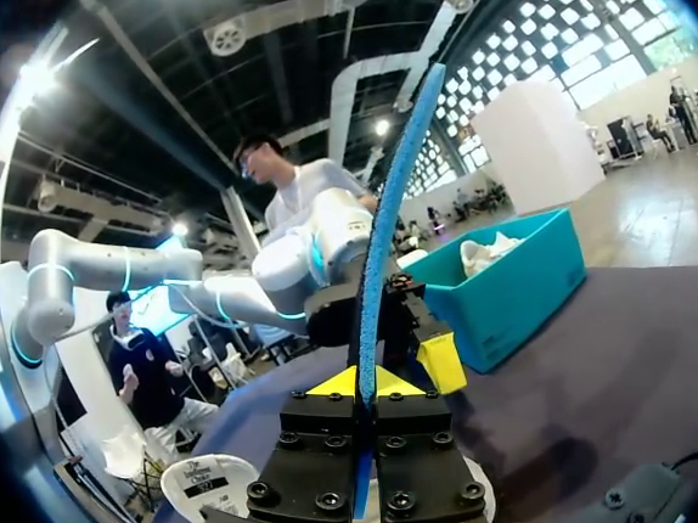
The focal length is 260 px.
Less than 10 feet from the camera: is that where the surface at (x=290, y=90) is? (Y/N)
N
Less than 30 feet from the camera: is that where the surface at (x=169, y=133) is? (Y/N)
Y
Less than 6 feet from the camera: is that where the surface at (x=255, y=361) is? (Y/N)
N
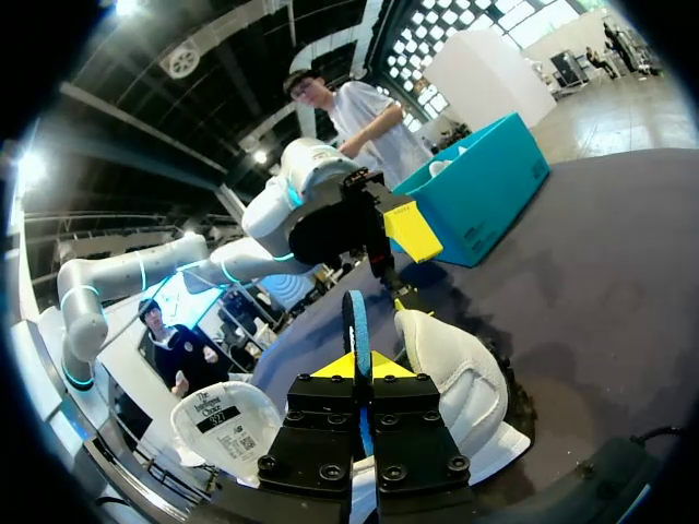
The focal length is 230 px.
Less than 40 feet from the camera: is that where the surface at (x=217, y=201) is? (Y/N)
Y
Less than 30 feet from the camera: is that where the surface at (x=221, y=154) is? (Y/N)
Y
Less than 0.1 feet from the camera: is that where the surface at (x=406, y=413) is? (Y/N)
N
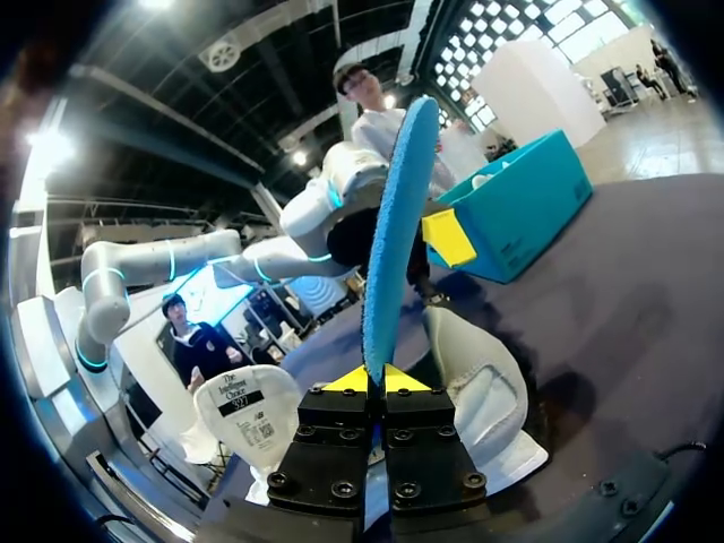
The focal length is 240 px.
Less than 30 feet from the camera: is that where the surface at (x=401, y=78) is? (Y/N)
Y
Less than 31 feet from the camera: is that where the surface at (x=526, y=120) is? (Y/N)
Y
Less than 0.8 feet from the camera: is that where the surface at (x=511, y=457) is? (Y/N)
Y
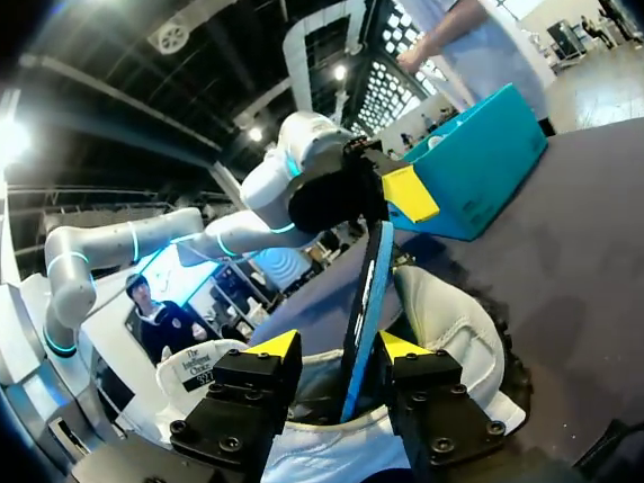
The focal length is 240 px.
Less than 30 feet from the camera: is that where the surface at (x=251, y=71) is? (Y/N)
Y
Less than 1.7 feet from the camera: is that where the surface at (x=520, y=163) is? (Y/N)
Y
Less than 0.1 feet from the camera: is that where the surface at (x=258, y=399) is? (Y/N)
N
